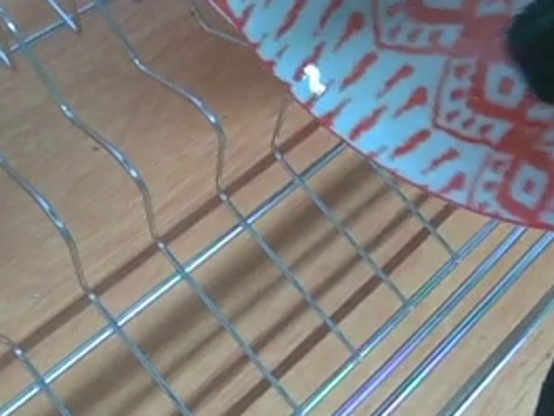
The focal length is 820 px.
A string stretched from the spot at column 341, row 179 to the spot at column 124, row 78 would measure 4.0 inches.
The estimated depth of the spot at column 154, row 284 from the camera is 12.5 inches.
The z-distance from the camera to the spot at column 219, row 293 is 12.7 inches.
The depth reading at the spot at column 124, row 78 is 13.7 inches.
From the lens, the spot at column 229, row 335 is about 12.5 inches away.
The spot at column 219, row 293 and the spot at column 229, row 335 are 0.6 inches apart.
